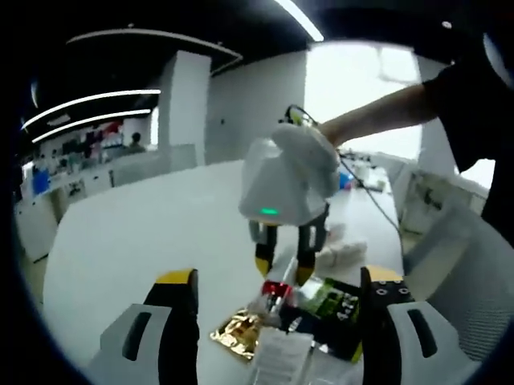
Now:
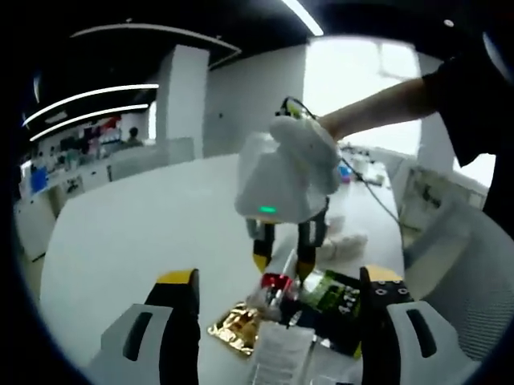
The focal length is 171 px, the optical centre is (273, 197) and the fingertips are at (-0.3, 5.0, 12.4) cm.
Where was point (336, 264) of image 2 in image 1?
[335, 271]
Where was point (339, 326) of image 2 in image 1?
[338, 331]
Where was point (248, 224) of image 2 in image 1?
[251, 228]
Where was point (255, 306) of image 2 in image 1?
[256, 313]
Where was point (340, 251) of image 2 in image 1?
[340, 258]
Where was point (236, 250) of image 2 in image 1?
[238, 256]
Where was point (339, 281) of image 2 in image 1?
[338, 289]
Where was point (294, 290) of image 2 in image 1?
[294, 297]
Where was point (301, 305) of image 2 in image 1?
[301, 312]
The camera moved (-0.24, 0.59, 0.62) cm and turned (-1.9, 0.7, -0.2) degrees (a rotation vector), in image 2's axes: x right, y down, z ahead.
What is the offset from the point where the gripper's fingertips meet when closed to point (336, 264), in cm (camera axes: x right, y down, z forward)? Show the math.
Same point in image 1: (335, 271)
Lens distortion: too large to triangulate
Depth by eye ≈ 25.8 cm
Right of the camera ≈ 10.5 cm
Down from the camera ≈ 11.2 cm
Offset = (right, down, depth) - fingertips = (10.5, 11.2, 25.8) - (-0.3, 5.0, 12.4) = (10.8, 6.2, 13.4) cm
Between the fingers? no
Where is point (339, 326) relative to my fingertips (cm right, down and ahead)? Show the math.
Same point in image 1: (338, 331)
Lens distortion: too large to triangulate
Depth by eye ≈ 14.7 cm
Right of the camera ≈ 7.7 cm
Down from the camera ≈ 15.0 cm
Offset = (right, down, depth) - fingertips = (7.7, 15.0, 14.7) - (-0.3, 5.0, 12.4) = (8.0, 10.0, 2.3) cm
Between the fingers? no
